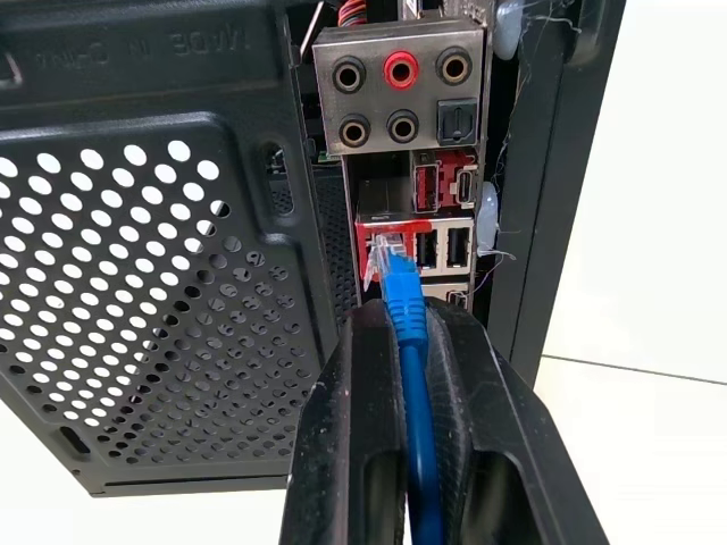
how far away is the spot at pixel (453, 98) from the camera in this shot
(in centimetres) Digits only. 9.9
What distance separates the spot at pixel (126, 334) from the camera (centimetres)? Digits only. 13.6
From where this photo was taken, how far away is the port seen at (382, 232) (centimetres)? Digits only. 12.1
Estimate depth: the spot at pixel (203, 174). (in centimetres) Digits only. 10.4
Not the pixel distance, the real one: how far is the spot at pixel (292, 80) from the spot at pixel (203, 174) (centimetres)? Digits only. 3.0
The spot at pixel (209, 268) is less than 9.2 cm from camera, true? no
